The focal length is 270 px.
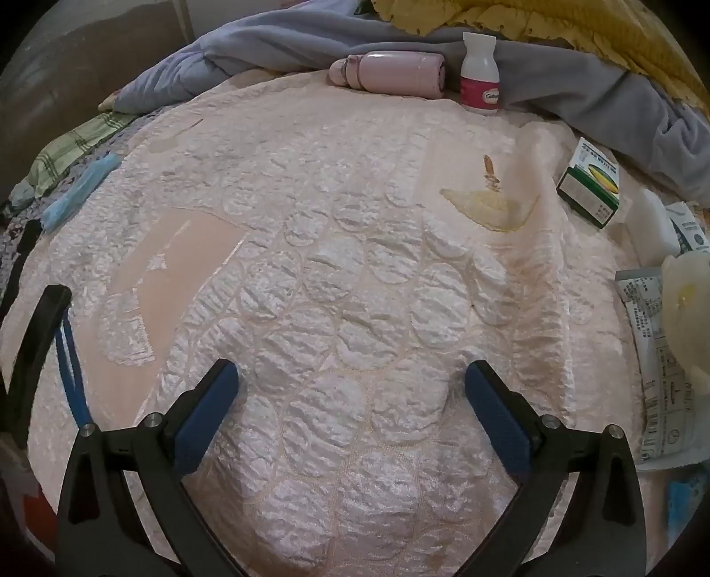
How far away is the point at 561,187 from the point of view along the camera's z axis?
0.481ft

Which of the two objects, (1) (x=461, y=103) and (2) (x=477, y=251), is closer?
(2) (x=477, y=251)

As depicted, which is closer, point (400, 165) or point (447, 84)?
point (400, 165)

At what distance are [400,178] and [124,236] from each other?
213 mm

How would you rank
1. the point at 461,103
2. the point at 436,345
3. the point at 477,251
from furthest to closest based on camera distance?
the point at 461,103, the point at 477,251, the point at 436,345

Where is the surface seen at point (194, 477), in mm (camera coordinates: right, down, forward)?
(-59, 70, 72)

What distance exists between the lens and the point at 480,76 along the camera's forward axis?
0.217 m

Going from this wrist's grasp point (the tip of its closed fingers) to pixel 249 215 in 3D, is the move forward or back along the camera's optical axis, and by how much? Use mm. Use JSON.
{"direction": "forward", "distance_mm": 23}

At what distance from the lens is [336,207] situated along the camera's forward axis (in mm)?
151

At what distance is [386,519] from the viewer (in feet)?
0.207

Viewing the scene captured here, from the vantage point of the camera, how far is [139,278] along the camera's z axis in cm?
13.1

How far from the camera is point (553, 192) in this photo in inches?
5.38

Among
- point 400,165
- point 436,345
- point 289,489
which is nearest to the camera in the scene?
point 289,489

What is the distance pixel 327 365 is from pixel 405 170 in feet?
0.455

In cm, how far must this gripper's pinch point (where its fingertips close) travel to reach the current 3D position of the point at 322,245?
5.9

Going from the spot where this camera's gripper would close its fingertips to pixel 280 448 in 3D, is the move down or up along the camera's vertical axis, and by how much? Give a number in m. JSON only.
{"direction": "down", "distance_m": 0.020}

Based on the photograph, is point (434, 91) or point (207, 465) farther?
point (434, 91)

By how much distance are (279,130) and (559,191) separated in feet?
0.819

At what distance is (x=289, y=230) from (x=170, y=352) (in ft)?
0.287

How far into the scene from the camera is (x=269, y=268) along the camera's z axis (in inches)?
5.04

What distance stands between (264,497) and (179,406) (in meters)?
0.041

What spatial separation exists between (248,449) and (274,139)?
0.237 m

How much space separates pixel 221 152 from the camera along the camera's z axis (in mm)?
212

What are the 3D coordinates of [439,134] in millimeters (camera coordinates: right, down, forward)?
(79, -138, 207)

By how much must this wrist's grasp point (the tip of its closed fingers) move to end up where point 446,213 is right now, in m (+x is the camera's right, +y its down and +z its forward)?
(0.054, -0.078, 0.015)

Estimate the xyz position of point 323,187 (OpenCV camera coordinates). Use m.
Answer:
(-0.017, -0.064, 0.163)

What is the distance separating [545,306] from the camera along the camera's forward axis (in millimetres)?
95
